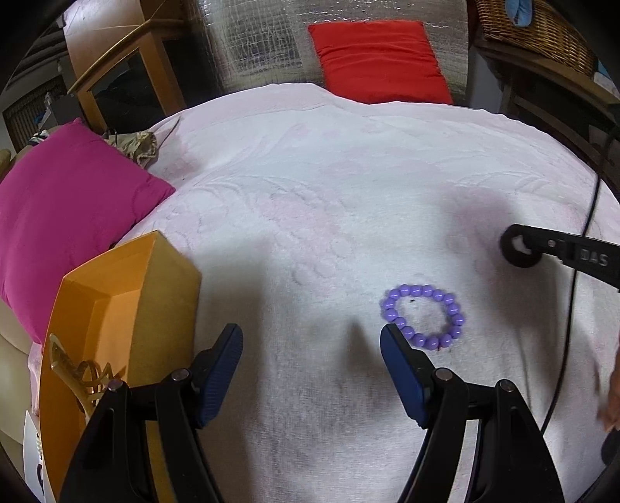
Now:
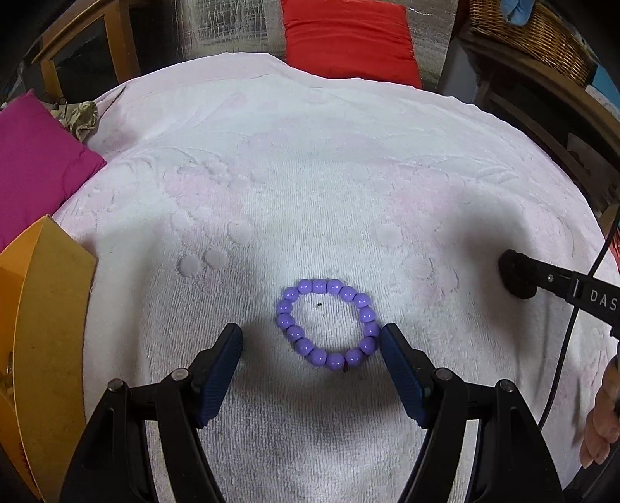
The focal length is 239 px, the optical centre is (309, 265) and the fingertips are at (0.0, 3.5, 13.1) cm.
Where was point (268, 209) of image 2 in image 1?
[363, 228]
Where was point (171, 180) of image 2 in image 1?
[265, 205]
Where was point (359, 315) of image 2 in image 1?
[447, 309]
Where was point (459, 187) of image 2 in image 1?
[503, 200]
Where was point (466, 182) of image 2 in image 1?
[508, 195]
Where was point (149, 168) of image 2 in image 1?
[236, 194]
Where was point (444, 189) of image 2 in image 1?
[493, 203]
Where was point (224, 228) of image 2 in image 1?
[327, 245]
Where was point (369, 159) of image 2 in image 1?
[433, 184]
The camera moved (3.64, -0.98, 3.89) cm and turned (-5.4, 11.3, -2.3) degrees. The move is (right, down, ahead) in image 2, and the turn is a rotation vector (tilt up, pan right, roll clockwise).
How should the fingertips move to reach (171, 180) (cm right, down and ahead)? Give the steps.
In image 1: (265, 205)
Lens distortion: too large to triangulate
Depth by eye: about 17.8 cm
Right of the camera: about -12.4 cm
Down from the camera: about -7.7 cm
From the fingertips = (right, down, depth) - fingertips = (-12.4, -7.7, 17.8) - (0.0, 3.5, 13.1) = (-12.4, -11.2, 4.7) cm
Is that point where the fingertips would close? no
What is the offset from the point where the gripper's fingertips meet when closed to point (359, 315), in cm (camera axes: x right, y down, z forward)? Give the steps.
In image 1: (447, 309)
Lens distortion: too large to triangulate
Depth by eye: about 12.4 cm
Right of the camera = (x - centre x) * depth / focal length = (359 - 309) * 12.4 / 239 = 2.6 cm
Down from the camera = (y - centre y) * depth / focal length = (315 - 265) * 12.4 / 239 = 2.6 cm
From the fingertips = (right, down, depth) - fingertips = (2.6, 2.6, 12.4) - (0.0, 3.5, 13.1) = (2.6, -0.9, -0.7) cm
Is that point where the fingertips would close? maybe
